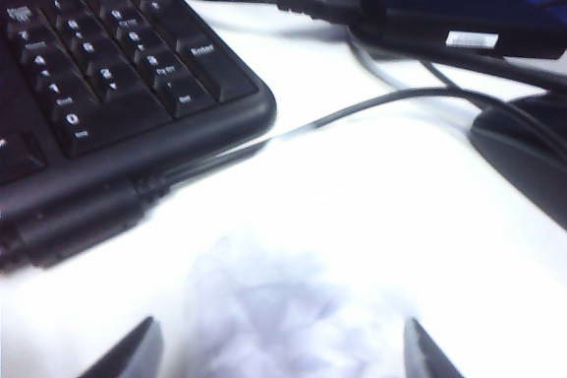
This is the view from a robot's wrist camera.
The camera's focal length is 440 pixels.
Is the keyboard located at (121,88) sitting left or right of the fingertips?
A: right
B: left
B
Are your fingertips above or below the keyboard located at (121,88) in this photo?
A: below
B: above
A
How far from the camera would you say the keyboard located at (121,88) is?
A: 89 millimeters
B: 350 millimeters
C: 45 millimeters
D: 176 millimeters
D
